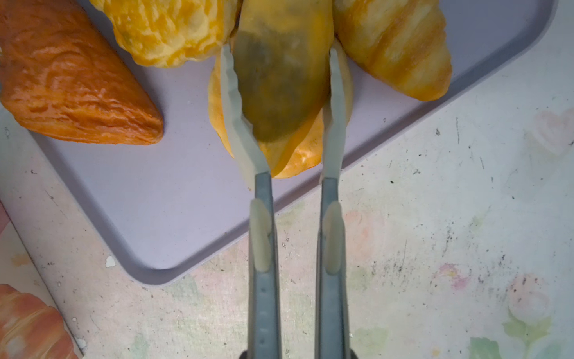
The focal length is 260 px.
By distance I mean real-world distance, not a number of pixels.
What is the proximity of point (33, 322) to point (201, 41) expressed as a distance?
10.23 inches

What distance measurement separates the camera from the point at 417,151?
212 millimetres

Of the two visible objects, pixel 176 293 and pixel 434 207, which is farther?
pixel 176 293

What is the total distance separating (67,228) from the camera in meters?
0.25

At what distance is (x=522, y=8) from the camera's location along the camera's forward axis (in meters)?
0.20

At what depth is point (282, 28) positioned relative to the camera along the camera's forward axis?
138 mm

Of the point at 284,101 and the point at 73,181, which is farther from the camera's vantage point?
the point at 73,181

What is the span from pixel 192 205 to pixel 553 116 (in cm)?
29.2

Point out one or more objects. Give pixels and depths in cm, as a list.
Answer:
- oval roll [284, 100]: 13.7 cm
- tray [140, 210]: 23.5 cm

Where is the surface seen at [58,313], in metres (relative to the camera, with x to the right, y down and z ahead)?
(-0.220, 0.121, 0.247)

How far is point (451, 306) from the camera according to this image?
0.22 metres

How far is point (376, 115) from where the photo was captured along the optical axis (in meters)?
0.21

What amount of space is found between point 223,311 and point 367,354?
139 mm

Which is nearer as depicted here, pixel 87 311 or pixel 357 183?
pixel 357 183

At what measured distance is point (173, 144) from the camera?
0.23 m

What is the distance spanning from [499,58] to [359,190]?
13.3 centimetres

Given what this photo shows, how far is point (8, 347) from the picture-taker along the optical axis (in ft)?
0.65

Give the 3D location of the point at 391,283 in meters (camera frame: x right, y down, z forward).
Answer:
(0.092, 0.085, 0.220)
